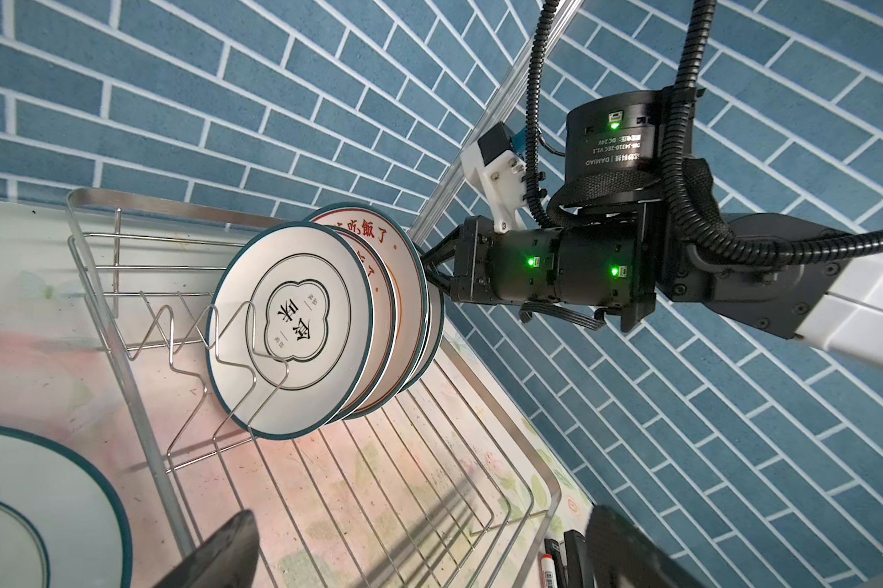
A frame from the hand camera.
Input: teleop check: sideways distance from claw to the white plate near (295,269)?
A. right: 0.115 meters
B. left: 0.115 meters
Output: B
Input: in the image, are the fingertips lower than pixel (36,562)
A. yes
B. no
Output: B
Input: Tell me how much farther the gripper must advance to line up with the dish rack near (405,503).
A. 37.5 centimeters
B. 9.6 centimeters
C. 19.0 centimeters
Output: C
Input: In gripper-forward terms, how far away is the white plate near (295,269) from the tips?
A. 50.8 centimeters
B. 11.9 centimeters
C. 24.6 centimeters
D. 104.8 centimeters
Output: C
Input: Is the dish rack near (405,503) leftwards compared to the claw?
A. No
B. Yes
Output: B
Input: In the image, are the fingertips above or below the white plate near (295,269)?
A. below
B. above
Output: A
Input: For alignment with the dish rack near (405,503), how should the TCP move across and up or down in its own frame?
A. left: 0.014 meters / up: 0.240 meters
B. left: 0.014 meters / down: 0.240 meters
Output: B
